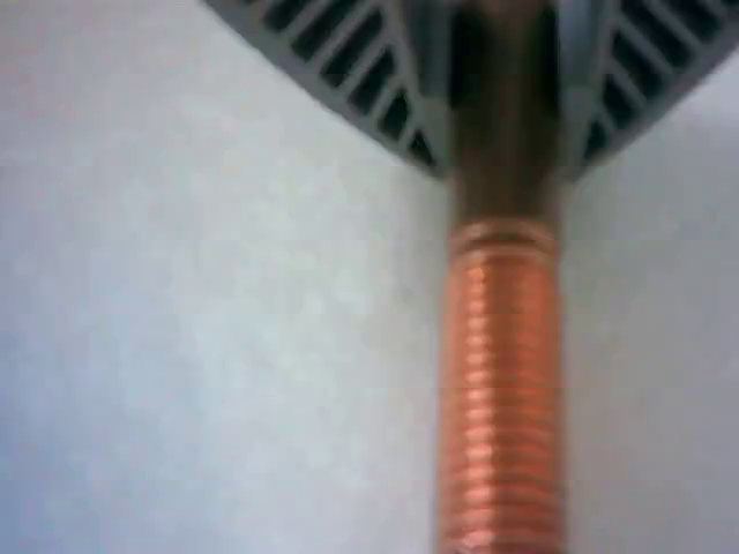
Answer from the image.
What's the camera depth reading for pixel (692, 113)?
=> 4.0 inches.
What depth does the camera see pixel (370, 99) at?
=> 3.1 inches.
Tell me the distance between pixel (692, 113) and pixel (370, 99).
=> 2.6 inches.
